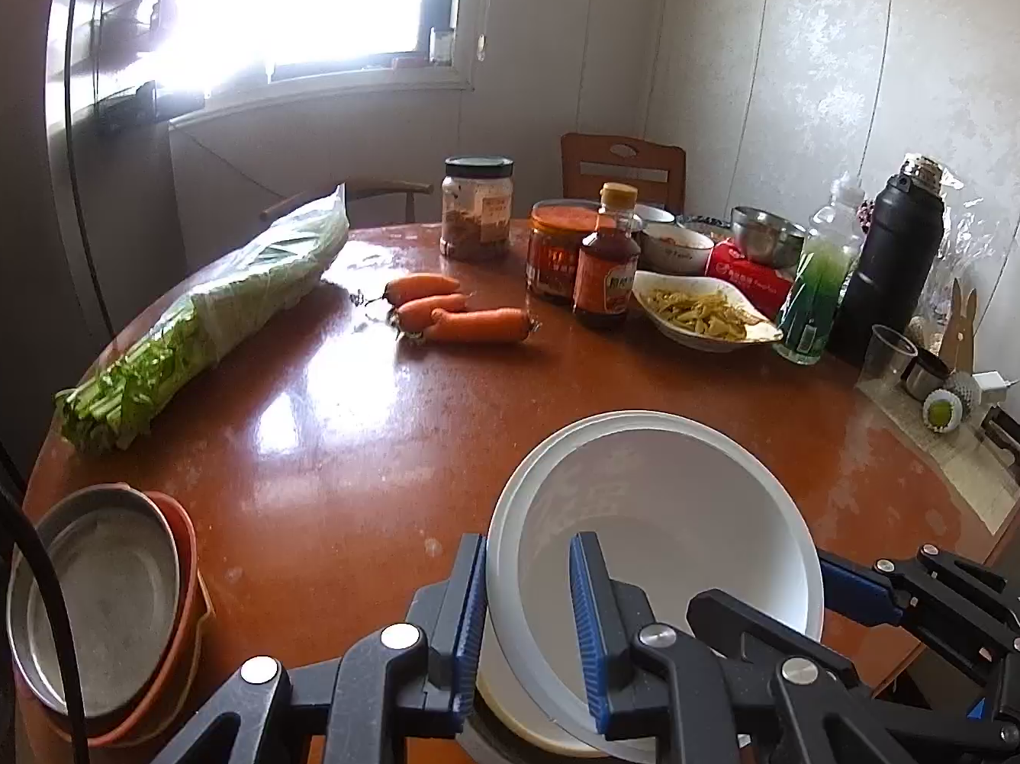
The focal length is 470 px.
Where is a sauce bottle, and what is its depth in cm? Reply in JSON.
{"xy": [609, 255], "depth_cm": 44.0}
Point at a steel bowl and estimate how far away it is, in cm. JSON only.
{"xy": [766, 238], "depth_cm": 51.6}
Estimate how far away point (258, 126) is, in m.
0.955
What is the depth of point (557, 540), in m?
0.156
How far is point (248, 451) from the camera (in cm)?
30.6
